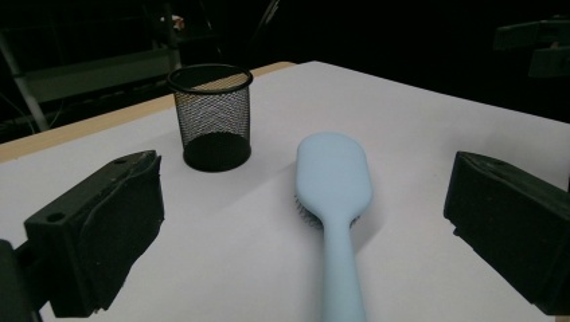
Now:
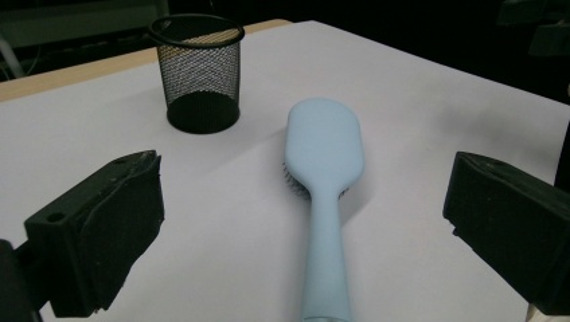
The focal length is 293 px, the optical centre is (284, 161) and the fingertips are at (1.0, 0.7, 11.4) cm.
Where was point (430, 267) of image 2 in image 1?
[446, 290]
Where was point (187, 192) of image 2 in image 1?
[203, 227]
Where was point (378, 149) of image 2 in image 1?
[386, 178]
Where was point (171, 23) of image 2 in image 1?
[185, 73]
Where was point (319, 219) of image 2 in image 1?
[331, 247]
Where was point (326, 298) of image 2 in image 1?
out of view
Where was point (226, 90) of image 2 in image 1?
[238, 130]
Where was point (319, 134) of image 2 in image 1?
[327, 166]
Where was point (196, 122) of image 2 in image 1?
[211, 161]
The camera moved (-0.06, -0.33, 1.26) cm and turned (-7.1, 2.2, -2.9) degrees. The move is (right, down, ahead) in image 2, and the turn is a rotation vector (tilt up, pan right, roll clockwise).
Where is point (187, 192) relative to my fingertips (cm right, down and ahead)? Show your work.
Same point in image 1: (203, 227)
Lens distortion: small
With the camera's turn undone = (203, 227) rotated by (7.1, -2.2, 2.9) degrees = (190, 186)
Disparity in y = 186 − 192 = -6 px, too small to triangulate
Estimated depth ≈ 25.5 cm
Right of the camera = (x − centre x) × depth ÷ focal length = (187 − 284) × 25.5 ÷ 293 = -8.4 cm
Down from the camera = (y − centre y) × depth ÷ focal length = (192 − 161) × 25.5 ÷ 293 = 2.7 cm
From the fingertips = (right, down, depth) − fingertips = (-8.4, 2.7, 25.5) − (1.0, 0.7, 11.4) = (-9.4, 2.0, 14.1) cm
Is that point where the fingertips would close? no
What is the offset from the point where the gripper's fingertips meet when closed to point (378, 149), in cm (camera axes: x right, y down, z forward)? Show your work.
Same point in image 1: (386, 178)
Lens distortion: small
With the camera's turn undone = (386, 178) rotated by (7.1, -2.2, 2.9) degrees = (373, 146)
Disparity in x = 373 − 378 = -5 px, too small to triangulate
Estimated depth ≈ 32.8 cm
Right of the camera = (x − centre x) × depth ÷ focal length = (378 − 284) × 32.8 ÷ 293 = 10.5 cm
Down from the camera = (y − centre y) × depth ÷ focal length = (149 − 161) × 32.8 ÷ 293 = -1.3 cm
From the fingertips = (right, down, depth) − fingertips = (10.5, -1.3, 32.8) − (1.0, 0.7, 11.4) = (9.5, -2.0, 21.4) cm
Is that point where the fingertips would close? no
